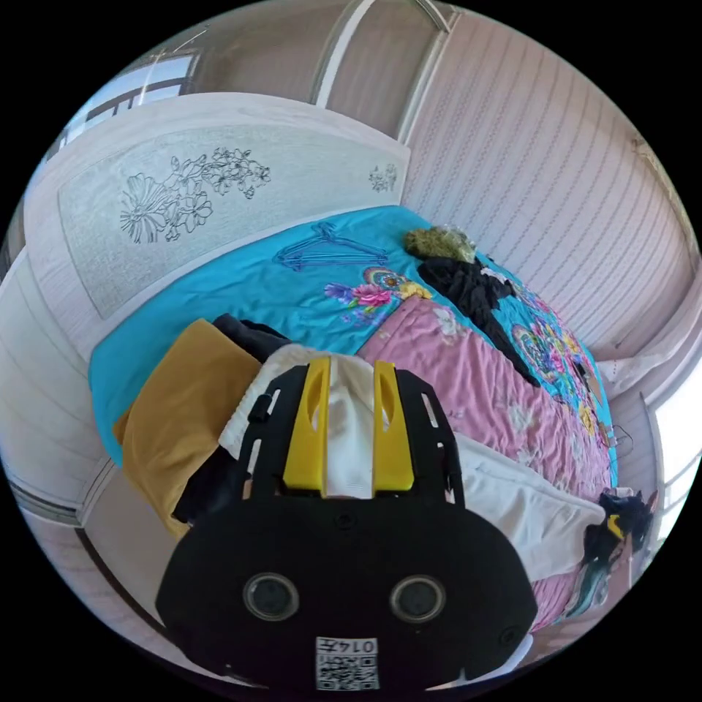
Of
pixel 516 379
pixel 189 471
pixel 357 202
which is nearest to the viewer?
pixel 189 471

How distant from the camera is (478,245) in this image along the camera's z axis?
1.65 meters

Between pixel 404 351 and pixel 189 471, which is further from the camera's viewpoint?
pixel 404 351

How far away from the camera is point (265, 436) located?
7.3 centimetres

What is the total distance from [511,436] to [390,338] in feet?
1.68

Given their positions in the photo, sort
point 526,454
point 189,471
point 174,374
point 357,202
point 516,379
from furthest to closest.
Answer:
1. point 357,202
2. point 516,379
3. point 526,454
4. point 174,374
5. point 189,471

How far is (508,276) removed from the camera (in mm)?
1515

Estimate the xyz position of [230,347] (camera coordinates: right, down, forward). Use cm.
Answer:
(-19.5, -1.8, 29.1)

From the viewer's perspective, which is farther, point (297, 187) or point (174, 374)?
point (297, 187)

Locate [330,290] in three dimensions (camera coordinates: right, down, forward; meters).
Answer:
(-0.081, -0.239, 0.694)

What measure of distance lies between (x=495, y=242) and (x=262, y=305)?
2.15 m

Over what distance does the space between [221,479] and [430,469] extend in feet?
1.13

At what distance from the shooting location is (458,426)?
0.50m

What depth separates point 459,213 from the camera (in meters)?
1.55

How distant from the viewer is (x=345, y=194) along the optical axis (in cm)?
102.0

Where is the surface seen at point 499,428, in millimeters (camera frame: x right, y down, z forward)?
(451, 213, 524)

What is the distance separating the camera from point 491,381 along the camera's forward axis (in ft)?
2.06

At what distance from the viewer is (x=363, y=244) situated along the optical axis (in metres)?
0.99

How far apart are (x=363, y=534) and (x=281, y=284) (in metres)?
0.72

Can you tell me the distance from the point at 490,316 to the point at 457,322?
291 millimetres

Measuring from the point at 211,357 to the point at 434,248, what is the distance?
4.070 ft

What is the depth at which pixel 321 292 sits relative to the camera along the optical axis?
2.215ft

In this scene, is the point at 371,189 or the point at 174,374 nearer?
the point at 174,374
